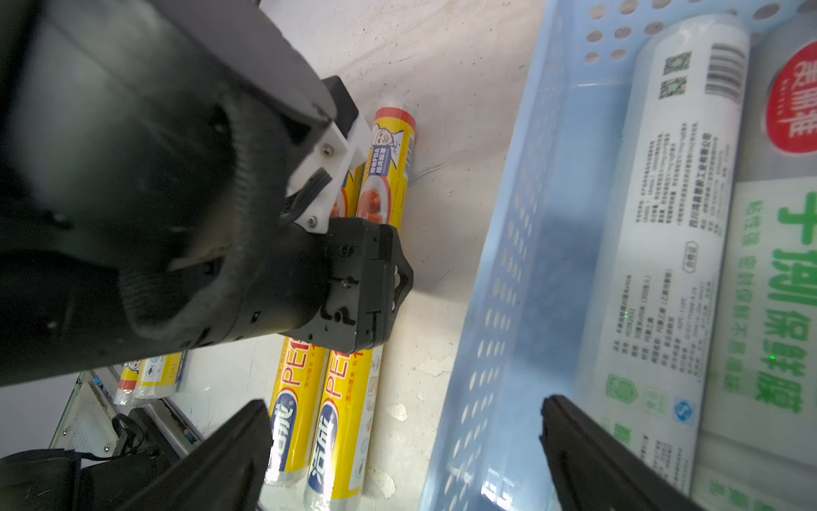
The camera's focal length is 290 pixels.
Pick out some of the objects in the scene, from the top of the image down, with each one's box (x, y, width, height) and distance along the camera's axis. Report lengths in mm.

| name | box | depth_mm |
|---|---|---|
| blue plastic basket | [420, 0, 397, 511] | 195 |
| white cling film roll | [576, 14, 174, 480] | 129 |
| yellow cling film box | [357, 107, 59, 122] | 243 |
| yellow cling film box | [265, 337, 64, 148] | 233 |
| yellow cling film box | [308, 346, 74, 161] | 196 |

